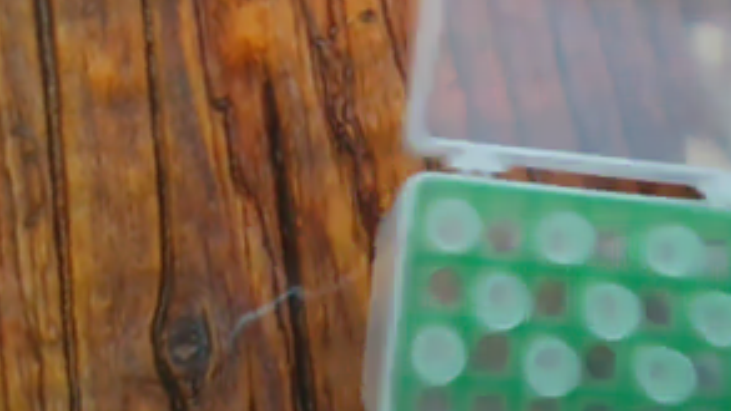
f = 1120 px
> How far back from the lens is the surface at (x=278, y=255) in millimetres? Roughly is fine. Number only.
483
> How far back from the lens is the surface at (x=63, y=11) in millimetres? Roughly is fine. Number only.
487
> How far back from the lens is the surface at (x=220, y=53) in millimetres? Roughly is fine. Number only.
485
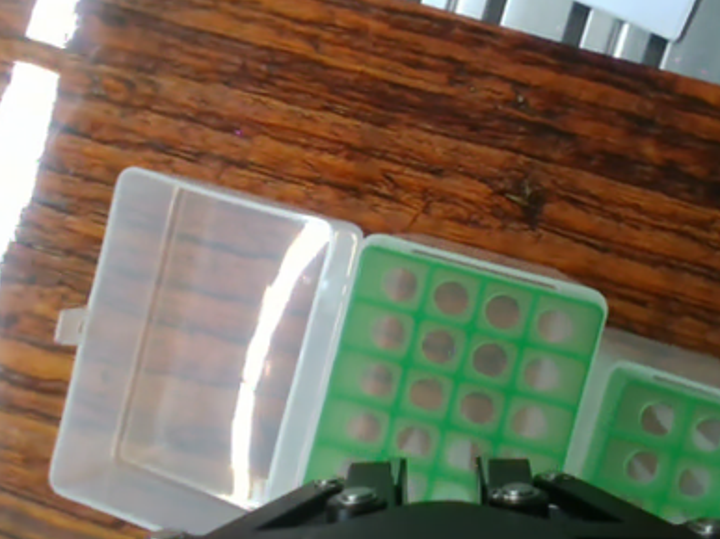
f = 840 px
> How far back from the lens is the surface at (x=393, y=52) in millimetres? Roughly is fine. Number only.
405
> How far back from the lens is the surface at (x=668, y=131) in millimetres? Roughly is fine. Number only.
388
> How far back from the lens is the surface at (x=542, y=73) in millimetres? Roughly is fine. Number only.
395
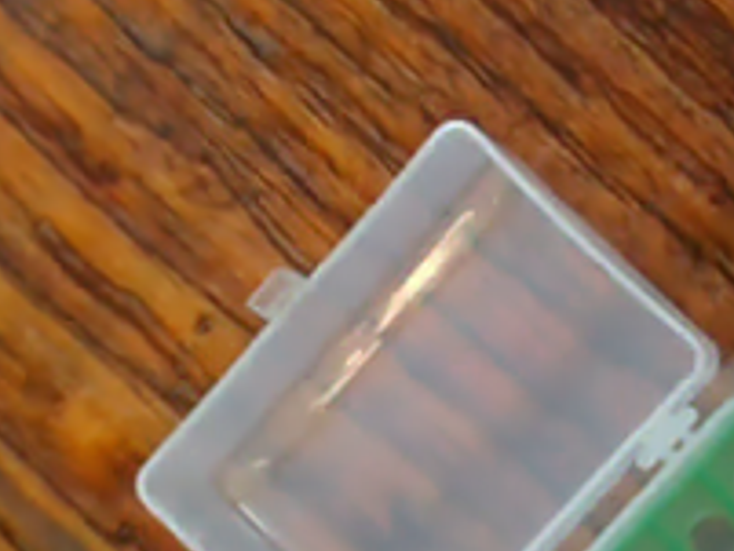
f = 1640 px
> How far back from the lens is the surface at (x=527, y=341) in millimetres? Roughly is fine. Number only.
501
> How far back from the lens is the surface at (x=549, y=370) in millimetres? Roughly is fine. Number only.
500
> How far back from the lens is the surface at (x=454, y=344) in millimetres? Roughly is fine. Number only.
505
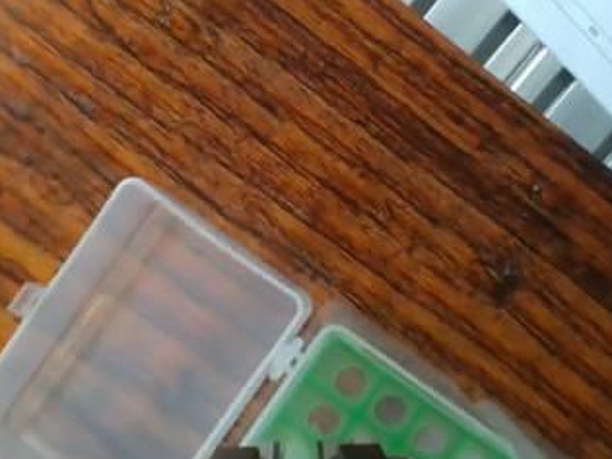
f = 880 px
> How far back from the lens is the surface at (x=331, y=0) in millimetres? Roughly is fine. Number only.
444
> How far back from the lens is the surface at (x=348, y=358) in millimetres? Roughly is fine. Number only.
319
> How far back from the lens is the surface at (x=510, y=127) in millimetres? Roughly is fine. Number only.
445
